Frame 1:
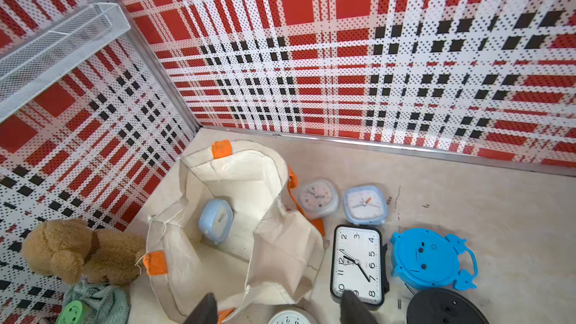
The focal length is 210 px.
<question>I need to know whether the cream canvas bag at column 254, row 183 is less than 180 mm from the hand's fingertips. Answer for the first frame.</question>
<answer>no</answer>
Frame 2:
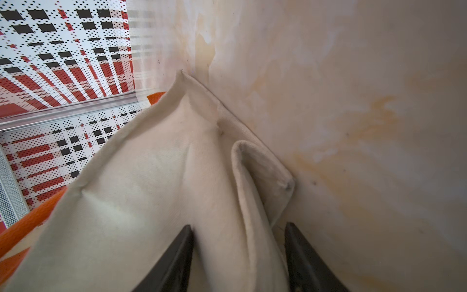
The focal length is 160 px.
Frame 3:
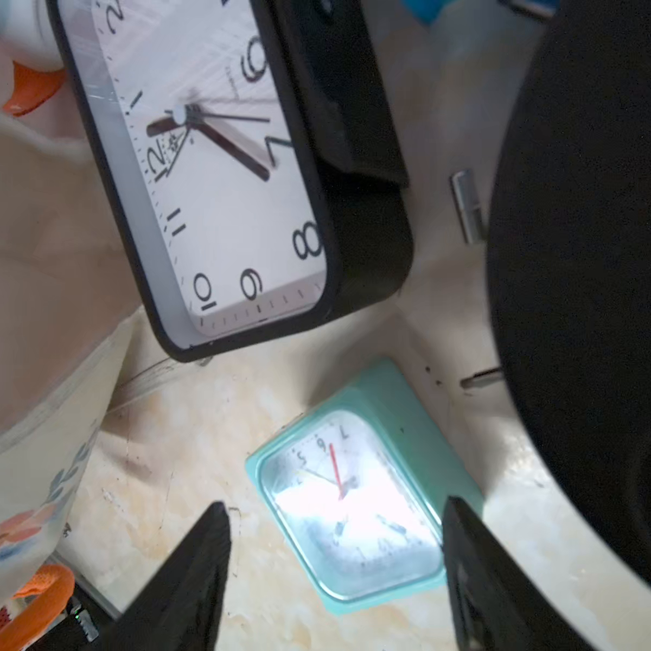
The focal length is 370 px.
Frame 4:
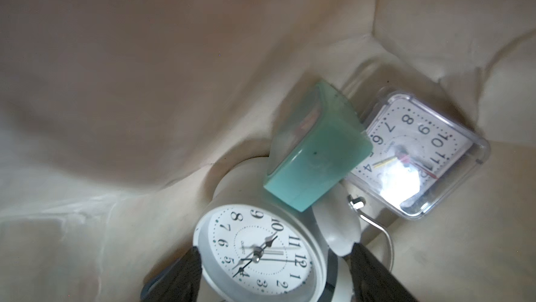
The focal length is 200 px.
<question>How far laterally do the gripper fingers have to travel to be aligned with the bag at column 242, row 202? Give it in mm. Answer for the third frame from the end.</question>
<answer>right by 4</answer>
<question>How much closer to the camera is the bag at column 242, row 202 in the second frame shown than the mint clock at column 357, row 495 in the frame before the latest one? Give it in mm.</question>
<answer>26</answer>
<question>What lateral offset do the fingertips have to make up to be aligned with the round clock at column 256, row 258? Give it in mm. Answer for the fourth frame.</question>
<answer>left by 14</answer>
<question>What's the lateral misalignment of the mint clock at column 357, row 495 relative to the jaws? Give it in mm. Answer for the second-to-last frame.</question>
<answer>right by 8</answer>
